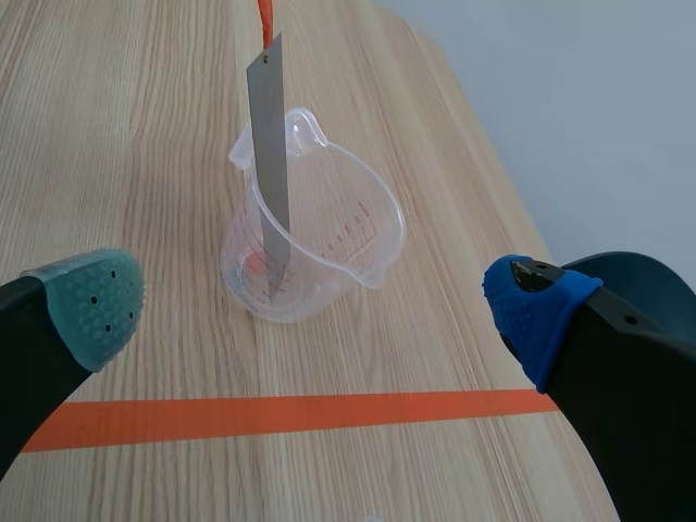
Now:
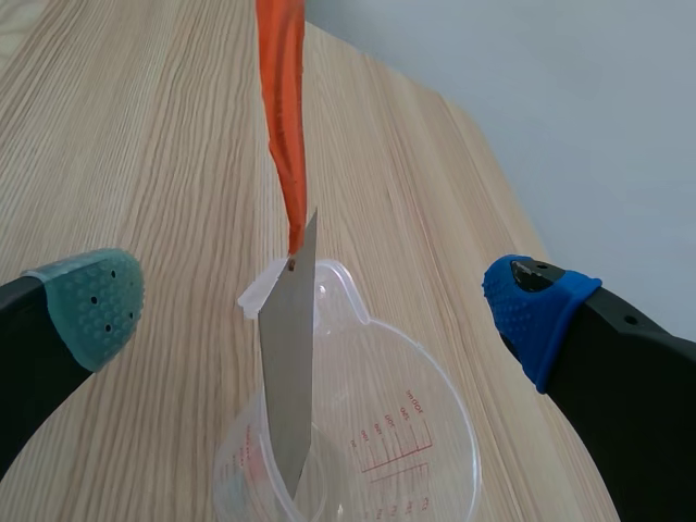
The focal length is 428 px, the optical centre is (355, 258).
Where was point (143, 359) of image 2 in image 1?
[161, 192]
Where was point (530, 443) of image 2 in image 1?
[470, 284]
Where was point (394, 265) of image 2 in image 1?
[358, 152]
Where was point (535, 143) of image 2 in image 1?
[498, 69]
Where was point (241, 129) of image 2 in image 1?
[222, 38]
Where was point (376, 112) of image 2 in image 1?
[343, 32]
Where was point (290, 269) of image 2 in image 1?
[265, 61]
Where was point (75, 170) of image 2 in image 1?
[90, 59]
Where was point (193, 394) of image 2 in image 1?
[200, 218]
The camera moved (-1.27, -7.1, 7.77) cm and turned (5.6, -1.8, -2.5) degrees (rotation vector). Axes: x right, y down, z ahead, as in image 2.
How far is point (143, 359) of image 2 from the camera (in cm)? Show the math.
Same point in image 1: (161, 192)
Lens distortion: small
Corrected for the turn = (161, 192) rotated by (-5.6, 1.8, 2.5) degrees = (181, 227)
Parallax in y = 227 − 359 = -132 px
Pixels from centre = 227 − 258 = -31 px
Depth = (focal length × move down − pixels from centre × move ahead) / parallax = (428 × (-7.1) − (-31) × 7.77) / (-132) = (-3038.8 − (-240.87)) / (-132) = -2797.93 / (-132) = 21.2 cm
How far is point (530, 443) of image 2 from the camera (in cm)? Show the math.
Same point in image 1: (470, 284)
Lens distortion: small
Corrected for the turn = (470, 284) rotated by (-5.6, 1.8, 2.5) degrees = (484, 332)
Parallax in y = 332 − 443 = -111 px
Pixels from centre = 332 − 258 = 74 px
Depth = (focal length × move down − pixels from centre × move ahead) / parallax = (428 × (-7.1) − 74 × 7.77) / (-111) = (-3038.8 − 574.98) / (-111) = -3613.78 / (-111) = 32.6 cm
